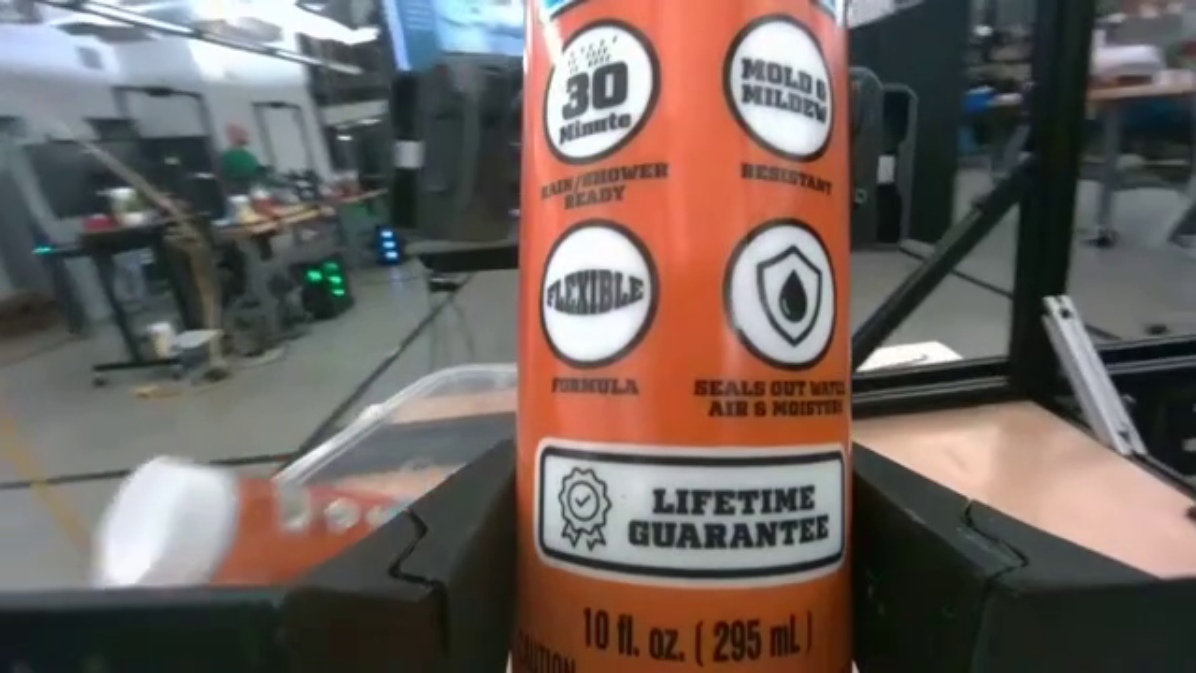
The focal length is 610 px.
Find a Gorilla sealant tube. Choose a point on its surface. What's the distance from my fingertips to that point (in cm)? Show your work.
Where the fingertips would meet: pixel (658, 448), depth ~ 11.0 cm
Gorilla sealant tube: pixel (686, 357), depth ~ 7.0 cm
Forward = object depth - fingertip depth = 7.0 - 11.0 = -4.0 cm
Right of the fingertips ~ 0.0 cm
Down from the fingertips ~ -1.7 cm
Total distance = sqrt(forward**2 + right**2 + down**2) = sqrt((-4.0)**2 + 0.0**2 + (-1.7)**2) = 4.3 cm
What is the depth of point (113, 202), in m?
3.585
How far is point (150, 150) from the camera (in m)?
4.012
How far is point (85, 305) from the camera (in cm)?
422.8
